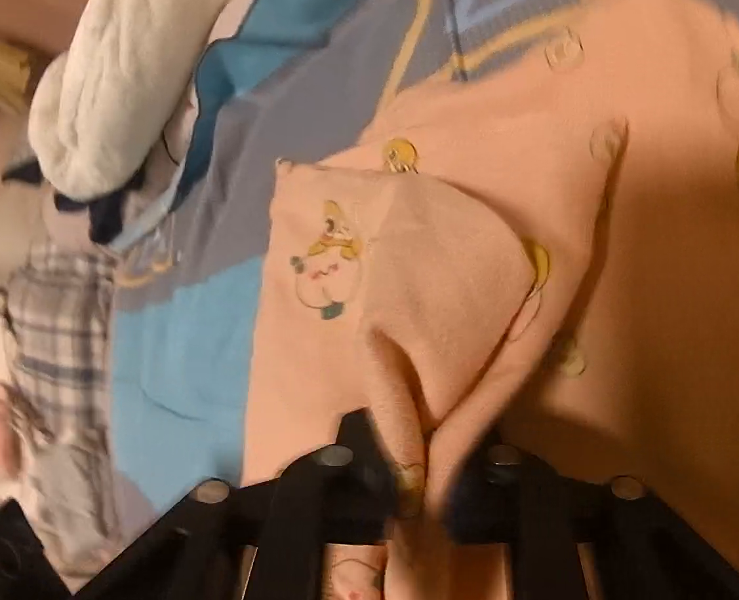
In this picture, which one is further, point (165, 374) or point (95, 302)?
point (95, 302)

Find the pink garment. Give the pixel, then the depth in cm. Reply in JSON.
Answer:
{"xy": [644, 284], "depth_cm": 7.9}

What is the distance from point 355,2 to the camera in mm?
221

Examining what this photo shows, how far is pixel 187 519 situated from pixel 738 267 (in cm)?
12.5

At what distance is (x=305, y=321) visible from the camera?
0.16m

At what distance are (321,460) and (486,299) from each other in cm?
5.2

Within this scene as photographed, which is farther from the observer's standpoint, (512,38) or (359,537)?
(512,38)

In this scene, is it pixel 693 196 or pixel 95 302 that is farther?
pixel 95 302

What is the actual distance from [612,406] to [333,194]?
12.3 cm

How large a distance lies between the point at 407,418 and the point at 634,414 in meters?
0.06

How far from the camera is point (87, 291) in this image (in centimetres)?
77.4

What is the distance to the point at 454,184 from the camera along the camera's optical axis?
11.2 centimetres

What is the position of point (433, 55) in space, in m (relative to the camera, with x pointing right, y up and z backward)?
(0.028, 0.118, -0.168)

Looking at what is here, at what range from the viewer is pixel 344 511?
0.07 metres

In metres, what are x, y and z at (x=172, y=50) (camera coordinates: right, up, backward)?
(-0.198, 0.232, -0.301)

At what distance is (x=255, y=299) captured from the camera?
249 millimetres

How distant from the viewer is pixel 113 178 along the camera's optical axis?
0.42 metres

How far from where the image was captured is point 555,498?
64 mm
